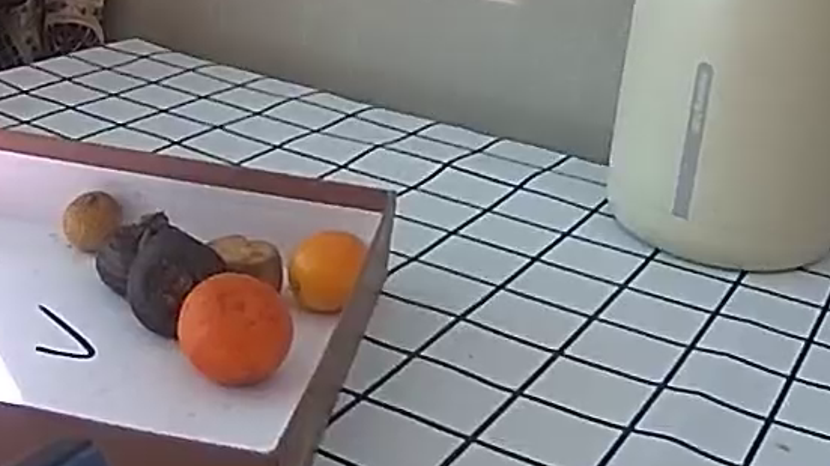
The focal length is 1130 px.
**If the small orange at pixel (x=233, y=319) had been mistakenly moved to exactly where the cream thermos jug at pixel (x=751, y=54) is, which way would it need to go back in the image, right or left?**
Left

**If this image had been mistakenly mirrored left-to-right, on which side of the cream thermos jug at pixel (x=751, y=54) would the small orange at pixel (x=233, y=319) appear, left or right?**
Right

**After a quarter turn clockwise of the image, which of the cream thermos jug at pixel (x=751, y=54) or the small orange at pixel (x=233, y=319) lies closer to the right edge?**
The cream thermos jug

